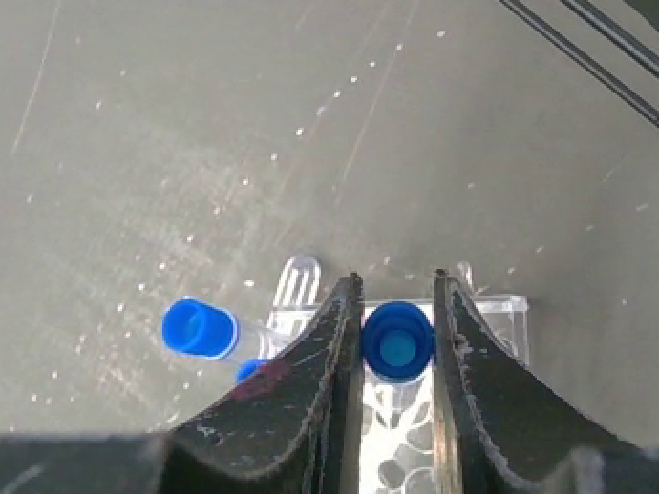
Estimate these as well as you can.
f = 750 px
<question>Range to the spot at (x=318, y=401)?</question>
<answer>8.8 centimeters.</answer>
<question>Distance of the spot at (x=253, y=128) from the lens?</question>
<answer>28.7 centimeters.</answer>
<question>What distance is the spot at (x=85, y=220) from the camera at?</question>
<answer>31.2 centimeters.</answer>
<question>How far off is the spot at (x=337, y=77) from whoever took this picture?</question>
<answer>27.6 centimeters.</answer>
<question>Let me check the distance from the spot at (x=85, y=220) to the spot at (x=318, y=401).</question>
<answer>24.6 centimeters.</answer>
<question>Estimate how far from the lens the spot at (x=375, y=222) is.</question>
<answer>26.6 centimeters.</answer>
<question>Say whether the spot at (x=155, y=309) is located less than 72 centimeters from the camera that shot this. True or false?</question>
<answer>True.</answer>
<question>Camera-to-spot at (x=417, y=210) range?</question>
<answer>26.0 centimeters.</answer>
